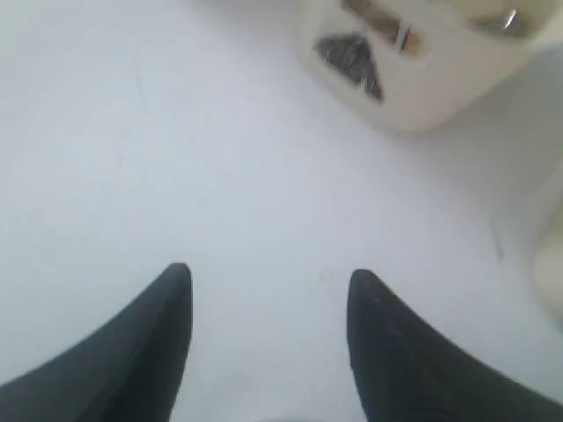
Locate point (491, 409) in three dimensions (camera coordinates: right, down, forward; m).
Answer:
(0.031, 0.032, 0.065)

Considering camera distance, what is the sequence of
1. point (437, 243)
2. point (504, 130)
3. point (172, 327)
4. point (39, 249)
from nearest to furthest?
point (172, 327) < point (39, 249) < point (437, 243) < point (504, 130)

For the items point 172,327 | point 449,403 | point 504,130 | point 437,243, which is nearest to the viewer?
point 449,403

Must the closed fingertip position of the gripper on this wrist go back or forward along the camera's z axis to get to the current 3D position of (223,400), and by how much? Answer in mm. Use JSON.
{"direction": "forward", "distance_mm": 157}

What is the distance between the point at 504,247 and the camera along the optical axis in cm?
35.1

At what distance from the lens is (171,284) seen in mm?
109

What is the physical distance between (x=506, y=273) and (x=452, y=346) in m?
0.293

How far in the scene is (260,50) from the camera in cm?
40.2

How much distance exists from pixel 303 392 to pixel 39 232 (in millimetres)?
209

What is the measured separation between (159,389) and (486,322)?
0.940 ft

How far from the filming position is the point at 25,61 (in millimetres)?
354

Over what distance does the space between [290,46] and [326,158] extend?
123 millimetres

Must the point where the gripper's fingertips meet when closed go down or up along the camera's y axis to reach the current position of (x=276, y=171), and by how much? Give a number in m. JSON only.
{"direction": "up", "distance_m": 0.048}

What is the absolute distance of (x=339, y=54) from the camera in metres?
0.325

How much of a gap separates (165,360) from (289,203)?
0.239 m

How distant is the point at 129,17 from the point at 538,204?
1.293ft

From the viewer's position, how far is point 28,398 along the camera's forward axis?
6.0 cm

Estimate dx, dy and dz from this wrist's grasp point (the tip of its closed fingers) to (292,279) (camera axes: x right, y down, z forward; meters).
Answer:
(0.009, 0.032, 0.194)

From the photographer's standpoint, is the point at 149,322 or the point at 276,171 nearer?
the point at 149,322

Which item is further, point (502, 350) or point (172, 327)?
point (502, 350)

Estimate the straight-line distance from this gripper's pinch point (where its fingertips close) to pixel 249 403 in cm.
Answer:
19.0

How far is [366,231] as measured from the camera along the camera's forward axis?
339 mm

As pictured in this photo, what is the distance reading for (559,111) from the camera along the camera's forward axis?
0.427m

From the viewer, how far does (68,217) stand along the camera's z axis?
30.8 centimetres

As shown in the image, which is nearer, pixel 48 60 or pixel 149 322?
pixel 149 322

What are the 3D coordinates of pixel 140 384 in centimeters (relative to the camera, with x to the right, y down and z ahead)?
(-2.8, 3.9, 8.9)

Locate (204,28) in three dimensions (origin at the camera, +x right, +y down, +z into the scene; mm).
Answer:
(-70, -151, 402)
